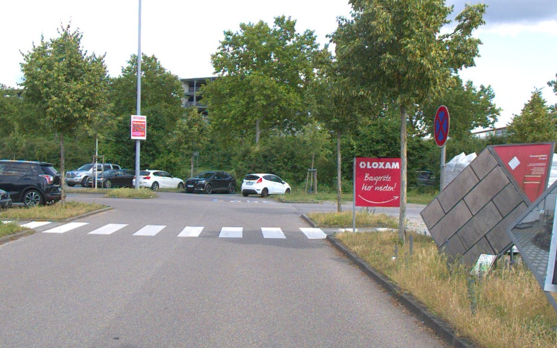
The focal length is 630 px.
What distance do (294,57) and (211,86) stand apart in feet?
28.7

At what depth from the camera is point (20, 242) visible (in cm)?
1206

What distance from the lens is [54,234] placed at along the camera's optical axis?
13524 millimetres

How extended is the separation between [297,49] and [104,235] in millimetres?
47755

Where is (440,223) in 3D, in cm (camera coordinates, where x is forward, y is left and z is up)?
(828, -212, -62)

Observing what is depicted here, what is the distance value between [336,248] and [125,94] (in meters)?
56.1

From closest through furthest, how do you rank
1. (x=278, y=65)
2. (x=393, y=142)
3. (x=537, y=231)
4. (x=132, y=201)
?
(x=537, y=231) < (x=132, y=201) < (x=393, y=142) < (x=278, y=65)

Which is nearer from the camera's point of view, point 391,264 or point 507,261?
point 507,261

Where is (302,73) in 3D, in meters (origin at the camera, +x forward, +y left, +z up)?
(57.41, -2.15, 8.77)

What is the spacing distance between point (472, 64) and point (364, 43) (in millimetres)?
2286

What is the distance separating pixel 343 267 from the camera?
9.83m

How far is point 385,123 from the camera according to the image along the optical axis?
151 feet

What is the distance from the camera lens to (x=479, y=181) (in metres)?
7.99

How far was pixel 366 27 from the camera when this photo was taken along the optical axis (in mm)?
10738

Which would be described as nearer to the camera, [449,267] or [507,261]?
[507,261]

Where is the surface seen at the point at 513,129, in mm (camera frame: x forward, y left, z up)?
(33598, -12445, 2266)

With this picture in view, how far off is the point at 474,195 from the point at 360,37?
528cm

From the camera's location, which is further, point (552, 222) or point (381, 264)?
point (381, 264)

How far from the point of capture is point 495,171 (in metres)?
7.85

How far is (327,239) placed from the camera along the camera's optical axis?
1377 cm

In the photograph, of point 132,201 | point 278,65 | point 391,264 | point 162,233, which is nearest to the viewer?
point 391,264

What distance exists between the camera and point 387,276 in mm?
8518

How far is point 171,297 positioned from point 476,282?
11.4 ft
